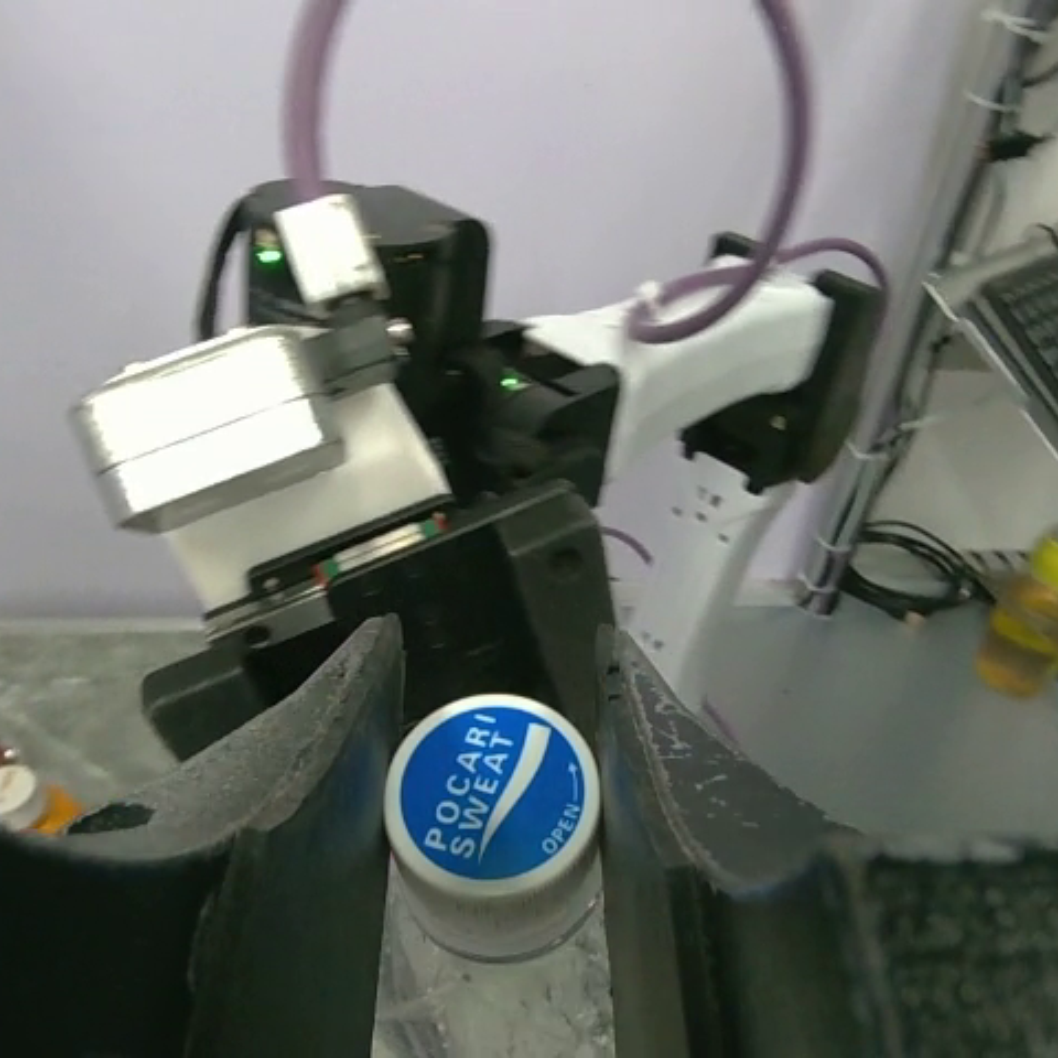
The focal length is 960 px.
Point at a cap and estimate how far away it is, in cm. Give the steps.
Pixel: (492, 781)
Edge pixels: (492, 695), (492, 959)
Apparent size = 959 - 695 = 264 px
Physical size: about 3.5 cm
Distance from the camera = focal length * physical size / apparent size = 960 * 3.5 / 264 = 12.7 cm
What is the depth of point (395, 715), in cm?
12.9
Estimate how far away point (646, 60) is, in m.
0.677
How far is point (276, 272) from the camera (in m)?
0.188
